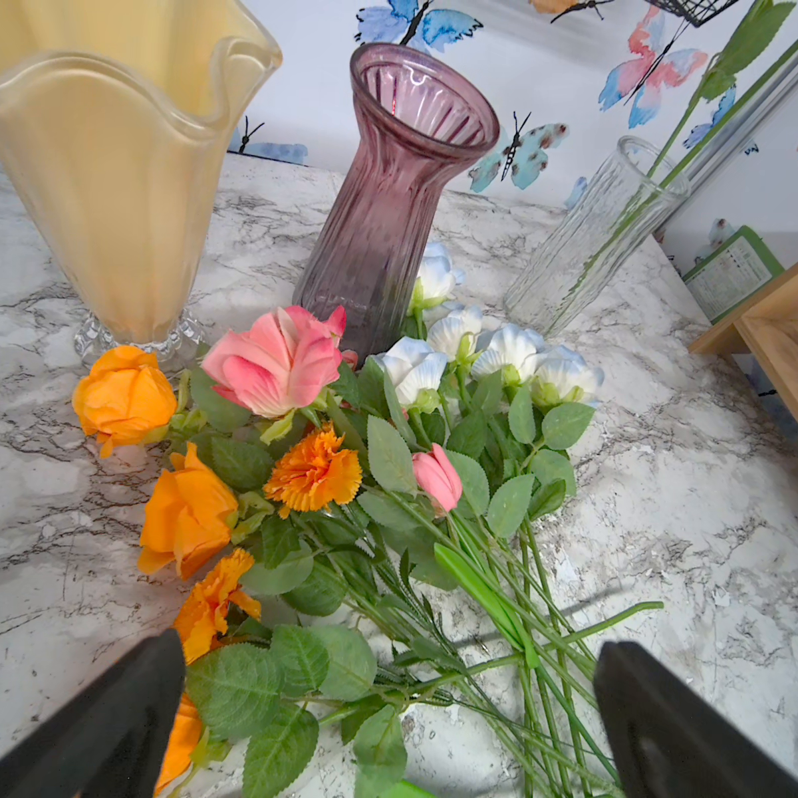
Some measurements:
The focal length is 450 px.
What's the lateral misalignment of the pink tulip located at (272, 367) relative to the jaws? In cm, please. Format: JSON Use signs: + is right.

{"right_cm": -6.5}

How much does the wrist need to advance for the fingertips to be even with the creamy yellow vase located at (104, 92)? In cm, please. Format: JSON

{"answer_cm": 13.2}

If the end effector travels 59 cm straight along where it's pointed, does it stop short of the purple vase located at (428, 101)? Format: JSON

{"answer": false}

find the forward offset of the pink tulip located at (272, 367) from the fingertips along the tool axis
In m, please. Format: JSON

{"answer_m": 0.173}

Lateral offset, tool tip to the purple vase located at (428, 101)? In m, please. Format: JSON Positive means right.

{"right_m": 0.028}

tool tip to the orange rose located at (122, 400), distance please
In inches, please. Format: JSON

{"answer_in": 10.2}

